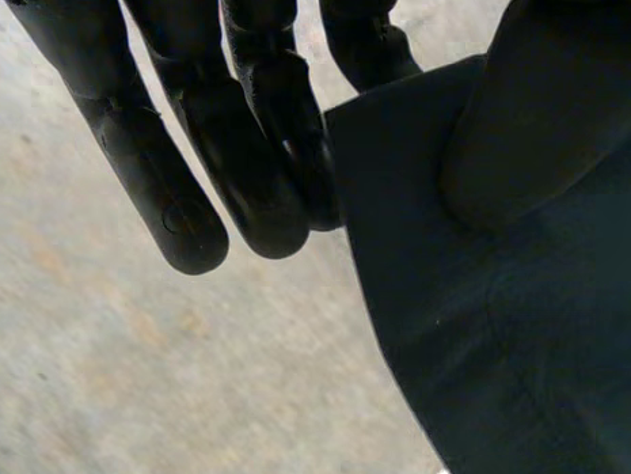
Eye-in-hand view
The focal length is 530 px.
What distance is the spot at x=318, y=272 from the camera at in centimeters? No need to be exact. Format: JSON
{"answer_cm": 79}
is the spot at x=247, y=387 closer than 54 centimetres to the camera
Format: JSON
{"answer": false}
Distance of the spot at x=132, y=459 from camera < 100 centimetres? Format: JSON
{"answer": true}
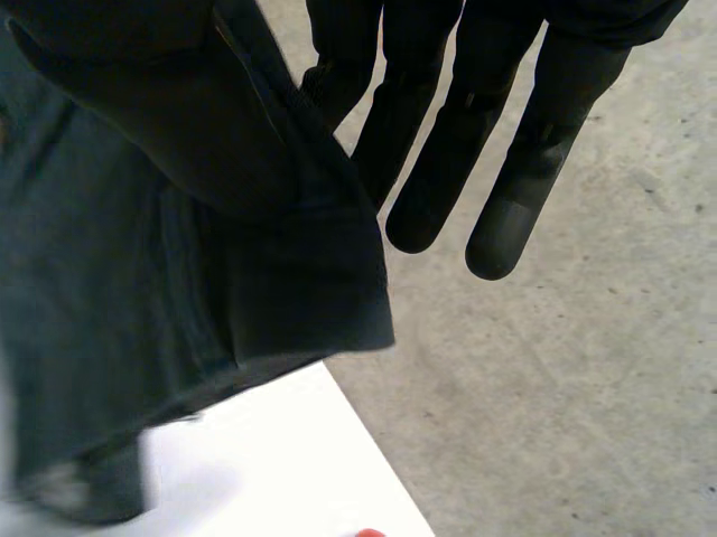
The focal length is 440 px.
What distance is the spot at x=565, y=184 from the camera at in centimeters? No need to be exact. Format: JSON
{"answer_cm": 64}
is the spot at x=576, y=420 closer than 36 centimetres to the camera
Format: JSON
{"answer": false}
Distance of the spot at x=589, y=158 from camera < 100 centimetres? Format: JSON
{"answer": true}
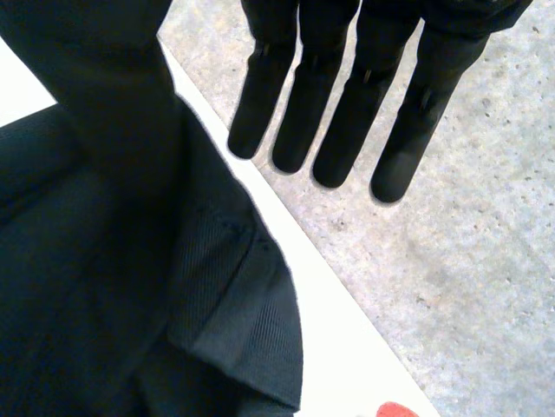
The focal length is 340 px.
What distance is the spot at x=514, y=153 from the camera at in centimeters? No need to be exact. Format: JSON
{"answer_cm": 55}
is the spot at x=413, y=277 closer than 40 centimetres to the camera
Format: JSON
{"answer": false}
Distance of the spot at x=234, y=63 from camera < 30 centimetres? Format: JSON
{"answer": false}
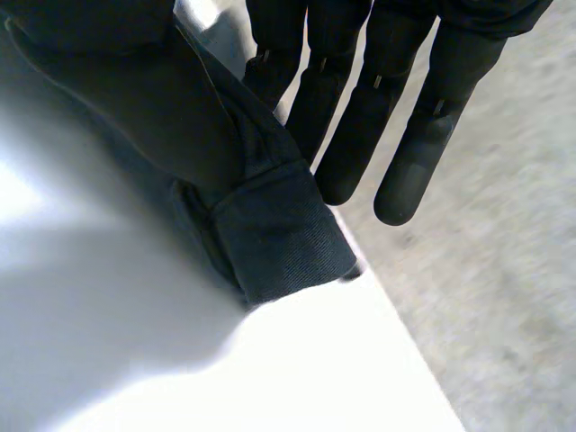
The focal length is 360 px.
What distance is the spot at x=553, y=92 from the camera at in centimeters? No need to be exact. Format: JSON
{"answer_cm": 47}
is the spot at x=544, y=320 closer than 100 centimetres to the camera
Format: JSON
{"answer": true}
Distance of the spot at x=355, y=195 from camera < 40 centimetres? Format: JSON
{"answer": false}
